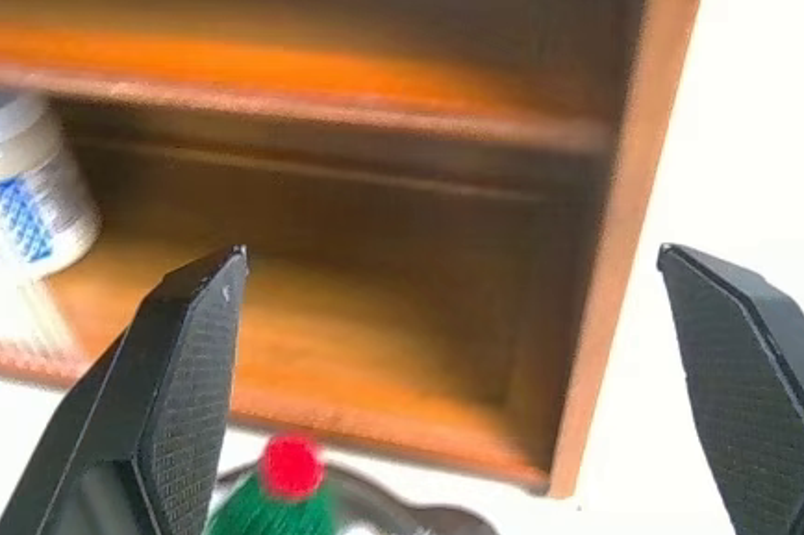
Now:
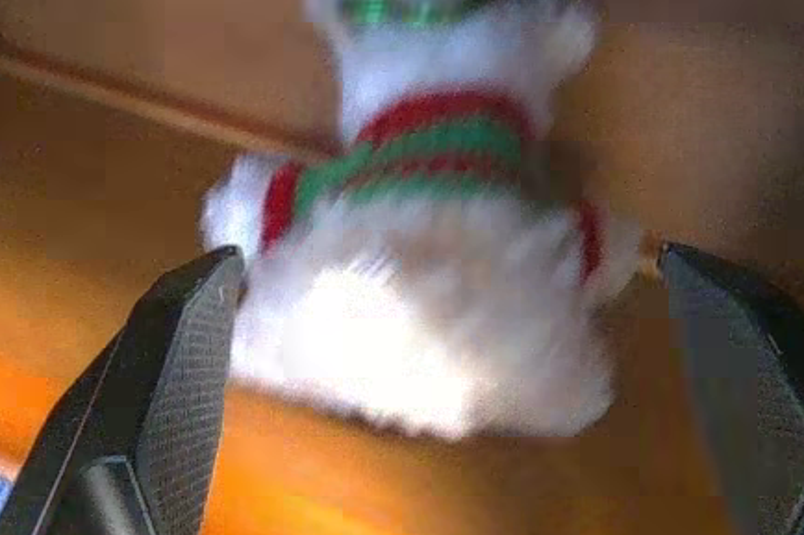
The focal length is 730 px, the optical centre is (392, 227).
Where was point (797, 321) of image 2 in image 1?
on the gripper
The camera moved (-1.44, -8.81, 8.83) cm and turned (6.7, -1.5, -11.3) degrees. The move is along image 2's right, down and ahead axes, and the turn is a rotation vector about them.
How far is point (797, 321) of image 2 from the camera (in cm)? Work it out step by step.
Same point in image 1: it moves with the camera, so can't triangulate
Depth by eye ≈ 8.7 cm
